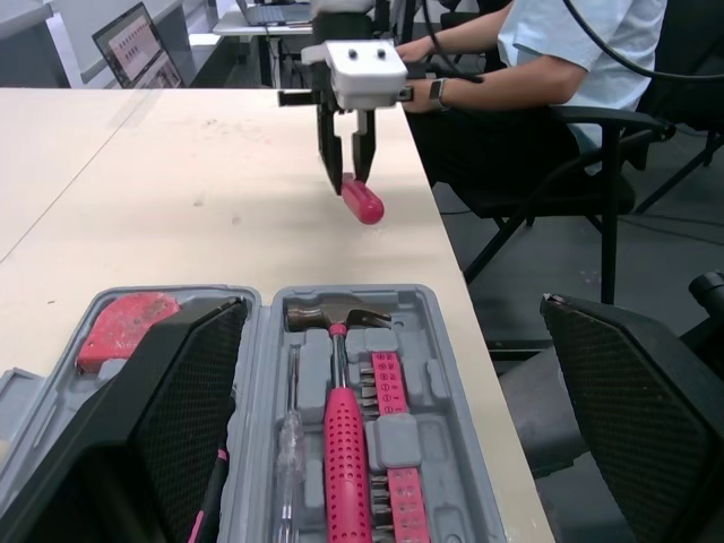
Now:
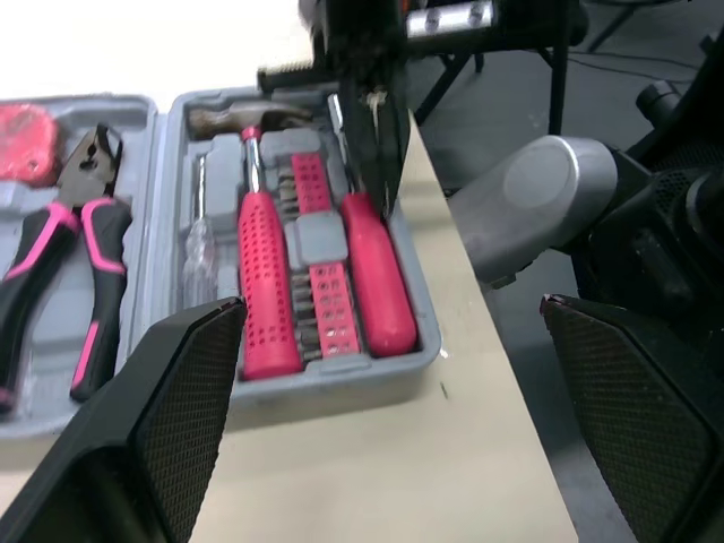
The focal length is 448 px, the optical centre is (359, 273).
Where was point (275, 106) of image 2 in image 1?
[359, 306]
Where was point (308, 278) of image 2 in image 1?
[386, 482]
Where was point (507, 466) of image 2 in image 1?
out of view
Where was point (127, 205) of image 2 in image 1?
[232, 392]
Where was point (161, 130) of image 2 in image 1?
[263, 322]
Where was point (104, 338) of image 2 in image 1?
[206, 529]
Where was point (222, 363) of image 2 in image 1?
on the gripper
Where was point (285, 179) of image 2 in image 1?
[366, 375]
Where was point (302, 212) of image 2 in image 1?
[381, 411]
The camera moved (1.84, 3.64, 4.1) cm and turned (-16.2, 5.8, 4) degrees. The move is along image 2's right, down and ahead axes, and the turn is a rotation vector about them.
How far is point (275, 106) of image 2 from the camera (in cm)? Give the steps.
Same point in image 1: (359, 306)
Lens distortion: small
Without the rotation = (359, 306) rotated by (16.2, -5.8, -4) degrees = (311, 179)
Disparity in y = 179 − 106 = 73 px
Pixels from centre = 179 − 273 = -94 px
Depth = (focal length × move down − pixels from centre × move ahead) / disparity = (448 × 3.64 − (-94) × 4.1) / 73 = (1630.72 − (-385.4)) / 73 = 2016.12 / 73 = 27.6 cm
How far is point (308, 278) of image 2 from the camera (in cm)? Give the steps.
Same point in image 1: (386, 482)
Lens distortion: small
Without the rotation = (386, 482) rotated by (16.2, -5.8, -4) degrees = (349, 342)
Disparity in y = 342 − 278 = 64 px
Pixels from centre = 342 − 273 = 69 px
Depth = (focal length × move down − pixels from centre × move ahead) / disparity = (448 × 3.64 − 69 × 4.1) / 64 = (1630.72 − 282.9) / 64 = 1347.82 / 64 = 21.1 cm
